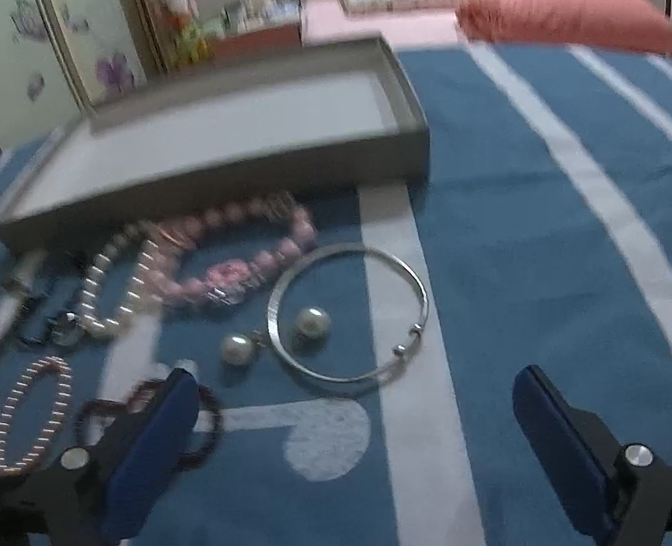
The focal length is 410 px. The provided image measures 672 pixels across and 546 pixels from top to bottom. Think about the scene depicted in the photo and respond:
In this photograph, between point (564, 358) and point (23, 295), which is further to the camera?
point (23, 295)

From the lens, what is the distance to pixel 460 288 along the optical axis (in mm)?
172

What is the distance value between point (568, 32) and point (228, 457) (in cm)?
126.9

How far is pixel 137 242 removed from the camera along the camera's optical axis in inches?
9.09

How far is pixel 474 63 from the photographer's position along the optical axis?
1.120 ft

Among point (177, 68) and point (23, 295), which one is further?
point (177, 68)

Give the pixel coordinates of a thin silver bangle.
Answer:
[350, 318]

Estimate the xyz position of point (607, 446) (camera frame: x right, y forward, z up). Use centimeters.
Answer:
(5.7, 6.6, -3.7)

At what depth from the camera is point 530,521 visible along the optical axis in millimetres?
104

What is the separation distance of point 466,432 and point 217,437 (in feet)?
0.302

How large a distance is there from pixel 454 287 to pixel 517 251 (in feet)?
0.129

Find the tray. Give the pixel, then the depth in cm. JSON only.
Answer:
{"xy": [226, 162], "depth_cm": 21.1}

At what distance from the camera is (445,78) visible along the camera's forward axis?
0.322m

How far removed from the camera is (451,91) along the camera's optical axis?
302 millimetres

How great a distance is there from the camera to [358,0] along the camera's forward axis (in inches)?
59.04

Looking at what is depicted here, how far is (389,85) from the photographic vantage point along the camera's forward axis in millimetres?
314

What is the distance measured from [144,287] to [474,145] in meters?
0.215

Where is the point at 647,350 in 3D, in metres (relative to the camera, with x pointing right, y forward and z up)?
(0.130, 0.132, -0.034)

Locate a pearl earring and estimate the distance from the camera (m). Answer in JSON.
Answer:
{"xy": [312, 323], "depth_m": 0.163}

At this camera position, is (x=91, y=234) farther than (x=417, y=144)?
Yes
